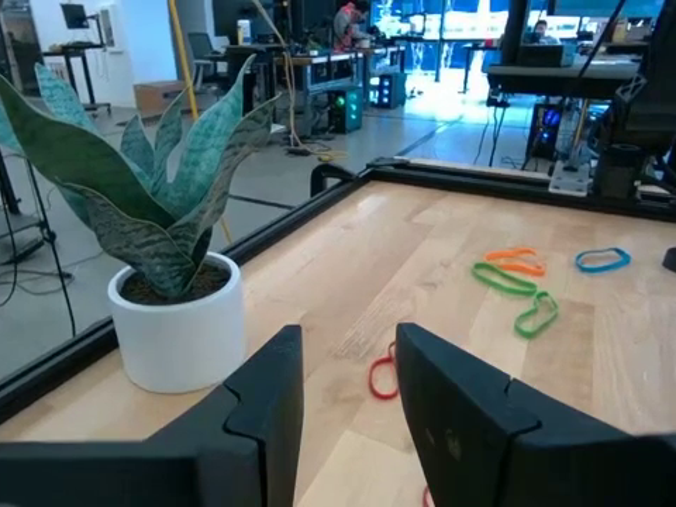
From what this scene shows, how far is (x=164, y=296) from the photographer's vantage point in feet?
1.053

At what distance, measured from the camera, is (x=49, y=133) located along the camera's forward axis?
8.63 inches

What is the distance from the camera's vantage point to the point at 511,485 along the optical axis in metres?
0.059

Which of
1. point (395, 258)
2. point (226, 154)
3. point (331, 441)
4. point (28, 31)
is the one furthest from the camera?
point (28, 31)

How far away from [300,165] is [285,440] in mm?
3817

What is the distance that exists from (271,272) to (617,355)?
1.061ft

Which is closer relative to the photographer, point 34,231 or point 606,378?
point 606,378

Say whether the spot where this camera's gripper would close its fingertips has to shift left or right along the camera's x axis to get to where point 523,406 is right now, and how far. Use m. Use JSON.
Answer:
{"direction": "right", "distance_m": 0.025}

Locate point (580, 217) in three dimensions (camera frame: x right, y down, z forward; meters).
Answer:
(0.330, -0.049, 0.646)

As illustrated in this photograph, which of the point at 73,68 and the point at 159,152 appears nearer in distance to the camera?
the point at 159,152

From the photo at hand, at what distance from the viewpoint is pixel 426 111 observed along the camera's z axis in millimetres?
5157

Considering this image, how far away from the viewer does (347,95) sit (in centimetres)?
454.3

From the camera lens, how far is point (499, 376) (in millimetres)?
78

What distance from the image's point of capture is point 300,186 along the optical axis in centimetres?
330.0

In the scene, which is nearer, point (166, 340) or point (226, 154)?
point (226, 154)

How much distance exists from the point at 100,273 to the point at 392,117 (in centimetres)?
374.4

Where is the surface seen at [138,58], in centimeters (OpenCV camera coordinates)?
(-214.8, -210.1, 475.4)

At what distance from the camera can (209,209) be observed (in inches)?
11.37

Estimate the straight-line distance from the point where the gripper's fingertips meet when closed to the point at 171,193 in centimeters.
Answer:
22.4

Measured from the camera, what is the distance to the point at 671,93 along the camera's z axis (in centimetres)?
58.3

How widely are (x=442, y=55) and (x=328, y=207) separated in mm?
4640

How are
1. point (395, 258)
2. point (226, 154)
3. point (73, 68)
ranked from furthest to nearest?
point (73, 68)
point (395, 258)
point (226, 154)

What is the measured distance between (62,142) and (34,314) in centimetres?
206.3

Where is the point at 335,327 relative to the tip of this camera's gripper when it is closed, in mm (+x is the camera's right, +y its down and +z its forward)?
(-4, 45, 294)

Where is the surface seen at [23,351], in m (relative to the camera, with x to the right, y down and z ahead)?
(-1.217, 0.379, 1.659)

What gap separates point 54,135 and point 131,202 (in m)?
0.055

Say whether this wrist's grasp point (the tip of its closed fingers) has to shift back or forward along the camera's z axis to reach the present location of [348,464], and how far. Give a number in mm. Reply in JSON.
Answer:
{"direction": "forward", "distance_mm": 165}
